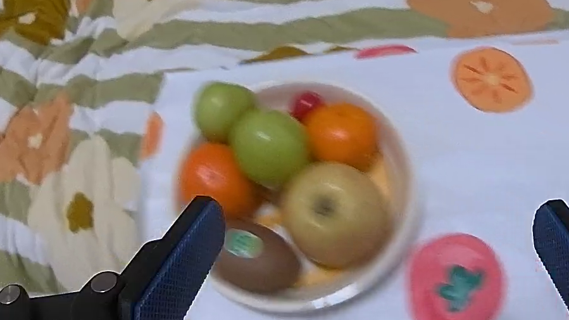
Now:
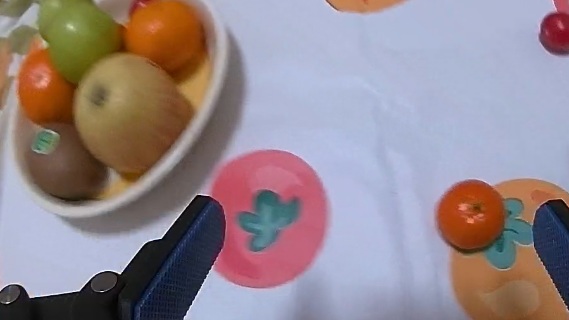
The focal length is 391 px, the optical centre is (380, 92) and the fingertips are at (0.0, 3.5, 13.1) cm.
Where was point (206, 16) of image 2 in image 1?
[383, 121]
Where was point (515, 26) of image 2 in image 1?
out of view
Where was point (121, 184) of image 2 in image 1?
[319, 273]
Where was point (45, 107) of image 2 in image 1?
[223, 205]
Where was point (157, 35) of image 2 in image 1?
[350, 142]
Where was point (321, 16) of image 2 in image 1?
[465, 114]
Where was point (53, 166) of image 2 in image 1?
[258, 268]
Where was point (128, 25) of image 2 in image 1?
[304, 126]
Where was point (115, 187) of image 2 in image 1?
[313, 276]
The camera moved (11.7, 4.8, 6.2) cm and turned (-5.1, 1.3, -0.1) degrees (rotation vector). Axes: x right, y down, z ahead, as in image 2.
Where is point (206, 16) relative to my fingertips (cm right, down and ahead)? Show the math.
Same point in image 1: (383, 121)
Lens distortion: too large to triangulate
Depth ≈ 25.6 cm
Right of the camera ≈ -12.5 cm
Down from the camera ≈ -5.4 cm
Offset = (right, down, depth) - fingertips = (-12.5, -5.4, 25.6) - (0.0, 3.5, 13.1) = (-12.5, -8.9, 12.5) cm
Between the fingers? no
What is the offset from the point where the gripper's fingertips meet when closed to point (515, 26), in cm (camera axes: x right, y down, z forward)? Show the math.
Same point in image 1: out of view, so can't triangulate
Depth ≈ 29.3 cm
Right of the camera ≈ 10.6 cm
Down from the camera ≈ -5.2 cm
Offset = (right, down, depth) - fingertips = (10.6, -5.2, 29.3) - (0.0, 3.5, 13.1) = (10.6, -8.7, 16.2) cm
Between the fingers? no
